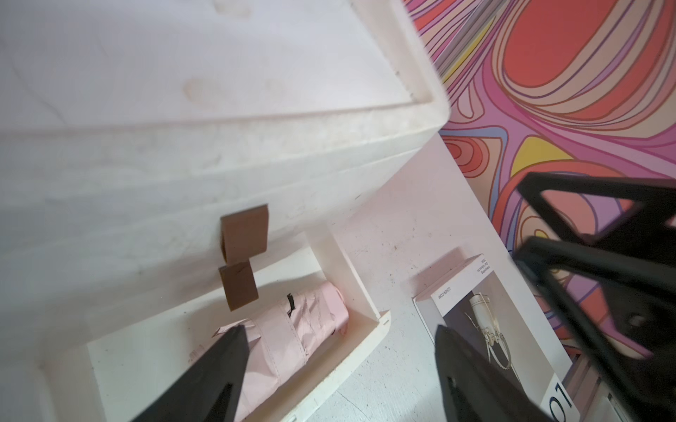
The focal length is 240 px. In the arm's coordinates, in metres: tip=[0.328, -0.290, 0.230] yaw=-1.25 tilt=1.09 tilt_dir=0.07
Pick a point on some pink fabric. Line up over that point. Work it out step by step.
Pink fabric: at (285, 339)
Spot straight below the gripper: (264, 355)
Gap right in the image ≈ 0.018 m
Gap up in the image ≈ 0.014 m
Image right, in the arm's axes = (cos(yaw), sin(yaw)) = (cos(-1.25), sin(-1.25)) = (0.315, -0.949)
Image up, in the arm's axes = (-sin(yaw), cos(yaw)) = (0.949, 0.315)
Move = gap right × image right + gap up × image up = 0.018 × (0.315, -0.949) + 0.014 × (0.949, 0.315) = (0.019, -0.013) m
Goal = tip + move = (0.328, -0.290) + (0.019, -0.013) = (0.347, -0.303) m
Length of the move = √(0.019² + (-0.013)²) = 0.023 m
Lined up to begin with (within 0.02 m)? 0.023 ≥ 0.02, so no
